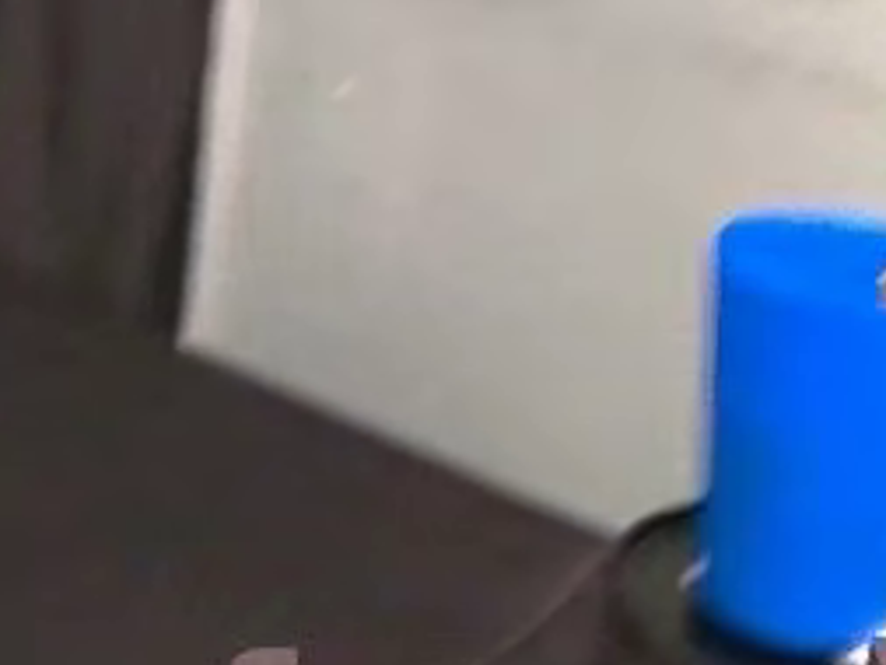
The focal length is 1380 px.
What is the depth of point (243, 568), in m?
0.480
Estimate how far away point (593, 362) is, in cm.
88.8
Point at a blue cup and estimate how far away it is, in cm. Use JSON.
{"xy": [859, 323], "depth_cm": 26.0}
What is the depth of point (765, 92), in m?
0.789
